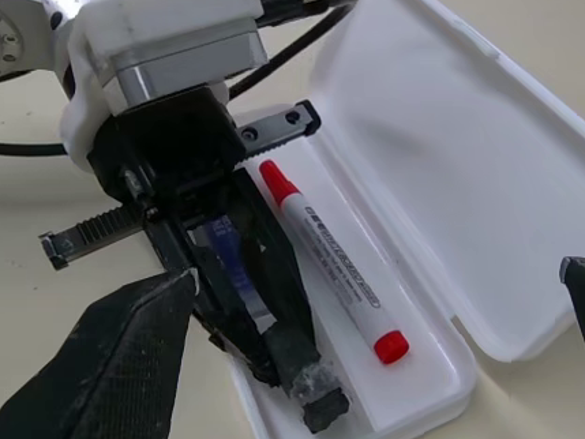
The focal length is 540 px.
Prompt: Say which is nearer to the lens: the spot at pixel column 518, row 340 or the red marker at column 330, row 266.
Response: The spot at pixel column 518, row 340 is closer to the camera.

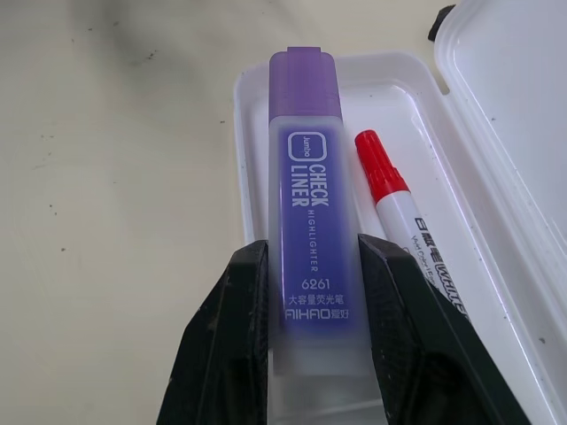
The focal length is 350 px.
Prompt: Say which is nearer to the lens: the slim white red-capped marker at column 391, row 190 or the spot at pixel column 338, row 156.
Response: The spot at pixel column 338, row 156 is closer to the camera.

